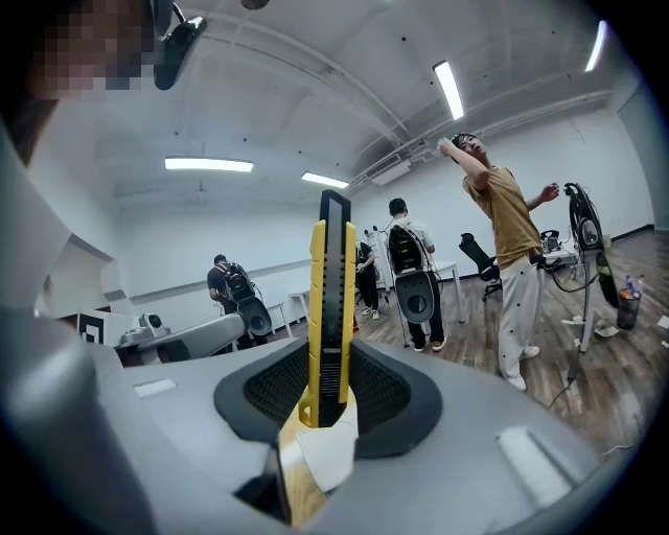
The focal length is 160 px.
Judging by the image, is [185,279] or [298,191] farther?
[298,191]

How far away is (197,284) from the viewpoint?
7.106 feet

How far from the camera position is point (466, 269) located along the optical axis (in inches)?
99.95

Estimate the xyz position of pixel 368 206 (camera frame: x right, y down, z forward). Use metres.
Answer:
(0.918, -1.408, 3.872)

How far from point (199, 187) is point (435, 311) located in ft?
12.212

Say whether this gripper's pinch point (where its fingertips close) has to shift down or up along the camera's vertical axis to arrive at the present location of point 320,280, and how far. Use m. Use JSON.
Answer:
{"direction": "up", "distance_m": 0.041}

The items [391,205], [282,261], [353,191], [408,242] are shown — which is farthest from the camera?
[353,191]

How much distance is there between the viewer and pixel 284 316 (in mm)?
2338

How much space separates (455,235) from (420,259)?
7.293 ft

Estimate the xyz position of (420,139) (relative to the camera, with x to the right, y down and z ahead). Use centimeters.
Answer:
(149.9, -207.5, 208.9)

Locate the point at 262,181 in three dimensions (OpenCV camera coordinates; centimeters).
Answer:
(-138.3, -159.4, 280.7)

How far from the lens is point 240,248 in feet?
8.922

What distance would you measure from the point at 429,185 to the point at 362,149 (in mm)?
1539

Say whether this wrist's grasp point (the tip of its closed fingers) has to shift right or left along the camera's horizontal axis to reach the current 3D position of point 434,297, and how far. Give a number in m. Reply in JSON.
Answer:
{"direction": "right", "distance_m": 0.852}

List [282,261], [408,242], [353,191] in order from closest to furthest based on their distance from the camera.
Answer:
1. [408,242]
2. [282,261]
3. [353,191]

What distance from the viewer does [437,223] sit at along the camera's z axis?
9.180 ft

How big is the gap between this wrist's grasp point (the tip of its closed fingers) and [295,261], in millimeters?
3403

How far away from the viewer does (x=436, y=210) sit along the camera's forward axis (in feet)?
9.072

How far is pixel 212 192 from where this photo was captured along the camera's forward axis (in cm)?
235.6

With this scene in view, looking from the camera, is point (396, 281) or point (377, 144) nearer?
point (396, 281)

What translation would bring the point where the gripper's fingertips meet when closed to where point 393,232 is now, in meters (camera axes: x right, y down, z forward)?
(0.504, -0.289, 1.124)

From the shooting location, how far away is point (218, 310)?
2.329 meters

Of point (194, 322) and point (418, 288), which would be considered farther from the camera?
point (194, 322)

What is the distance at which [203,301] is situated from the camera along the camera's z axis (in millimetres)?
2190

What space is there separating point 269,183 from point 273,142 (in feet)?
3.230

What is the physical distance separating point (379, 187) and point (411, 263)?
9.790 ft

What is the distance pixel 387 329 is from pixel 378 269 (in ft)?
6.838
